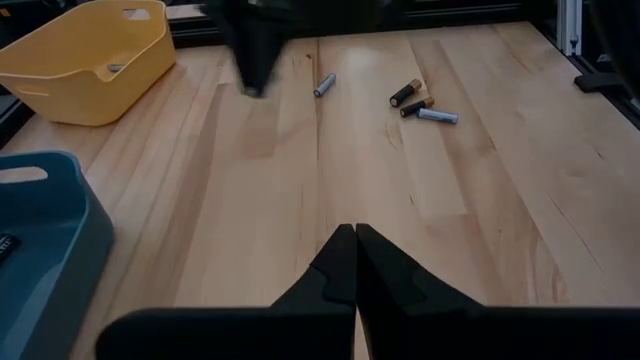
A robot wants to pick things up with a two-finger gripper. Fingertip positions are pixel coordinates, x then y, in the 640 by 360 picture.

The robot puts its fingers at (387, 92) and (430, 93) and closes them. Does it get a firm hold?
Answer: No

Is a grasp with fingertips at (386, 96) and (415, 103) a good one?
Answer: Yes

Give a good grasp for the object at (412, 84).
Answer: [[386, 110], [425, 80]]

